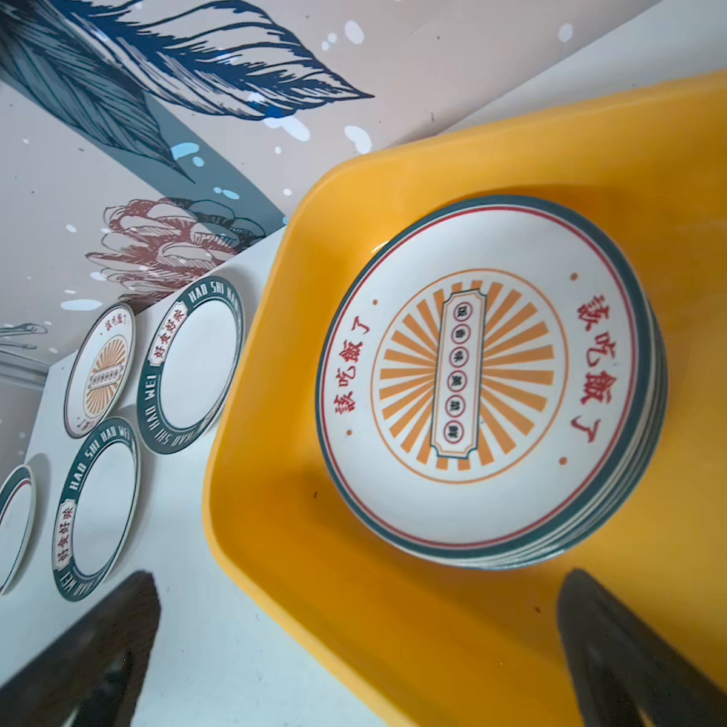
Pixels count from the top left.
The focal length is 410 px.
Is the plastic bin @ <257, 503> beyond where the jaws end up after a 6 centimeters advance along their pointing direction?
A. Yes
B. No
A
left or right of the gripper, the plastic bin @ <257, 503>?
A. left
B. right
A
